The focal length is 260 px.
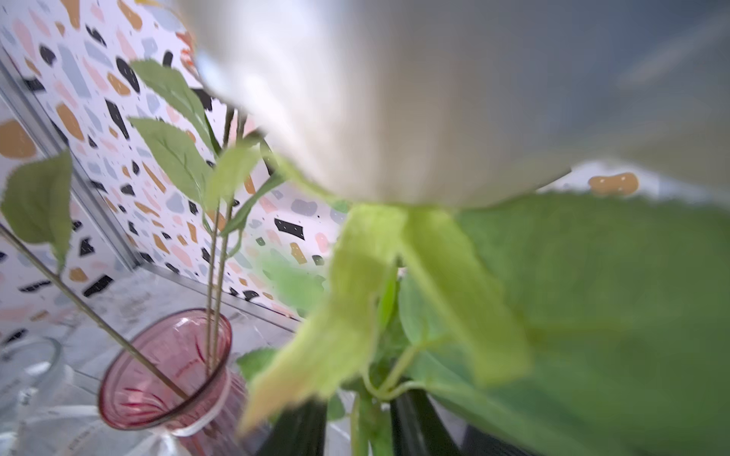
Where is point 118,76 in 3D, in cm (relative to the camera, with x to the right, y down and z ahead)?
(-34.8, -20.2, 36.9)

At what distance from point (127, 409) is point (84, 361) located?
16.10 inches

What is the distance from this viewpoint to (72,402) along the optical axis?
0.278 m

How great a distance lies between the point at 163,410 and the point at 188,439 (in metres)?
0.036

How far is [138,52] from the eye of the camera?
13.16 inches

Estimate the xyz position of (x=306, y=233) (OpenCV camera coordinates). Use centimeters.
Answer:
(-8.1, 1.1, 39.2)

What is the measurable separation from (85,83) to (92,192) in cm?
27.0

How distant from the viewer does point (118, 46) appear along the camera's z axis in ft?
1.118

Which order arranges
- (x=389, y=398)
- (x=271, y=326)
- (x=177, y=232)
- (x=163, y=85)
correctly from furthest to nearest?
(x=177, y=232) → (x=271, y=326) → (x=163, y=85) → (x=389, y=398)

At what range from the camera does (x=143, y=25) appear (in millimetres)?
312

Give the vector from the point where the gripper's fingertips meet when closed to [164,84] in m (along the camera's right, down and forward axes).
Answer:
(-0.132, -0.140, 0.077)

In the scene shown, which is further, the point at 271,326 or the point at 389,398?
the point at 271,326

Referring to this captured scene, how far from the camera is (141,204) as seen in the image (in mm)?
533

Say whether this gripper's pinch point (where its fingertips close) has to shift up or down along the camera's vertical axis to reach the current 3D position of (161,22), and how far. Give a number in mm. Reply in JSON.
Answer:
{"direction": "up", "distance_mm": 274}

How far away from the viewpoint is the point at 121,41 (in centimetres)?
33.5

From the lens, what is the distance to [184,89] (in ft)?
0.565

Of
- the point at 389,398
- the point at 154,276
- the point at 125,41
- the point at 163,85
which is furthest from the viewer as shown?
the point at 154,276

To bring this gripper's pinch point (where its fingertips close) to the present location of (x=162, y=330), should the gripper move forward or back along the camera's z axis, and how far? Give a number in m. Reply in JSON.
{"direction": "forward", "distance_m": 0.154}

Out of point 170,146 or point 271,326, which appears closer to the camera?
point 170,146

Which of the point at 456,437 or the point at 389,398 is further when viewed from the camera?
the point at 456,437

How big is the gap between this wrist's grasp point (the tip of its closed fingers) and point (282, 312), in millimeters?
476

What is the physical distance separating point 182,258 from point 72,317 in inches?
8.85

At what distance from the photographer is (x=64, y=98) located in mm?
440

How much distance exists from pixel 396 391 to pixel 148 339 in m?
0.274

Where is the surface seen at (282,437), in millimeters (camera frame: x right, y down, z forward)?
(-18, 47, 61)

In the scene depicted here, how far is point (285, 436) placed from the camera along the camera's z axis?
0.061 metres

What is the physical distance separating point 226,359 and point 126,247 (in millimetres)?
642
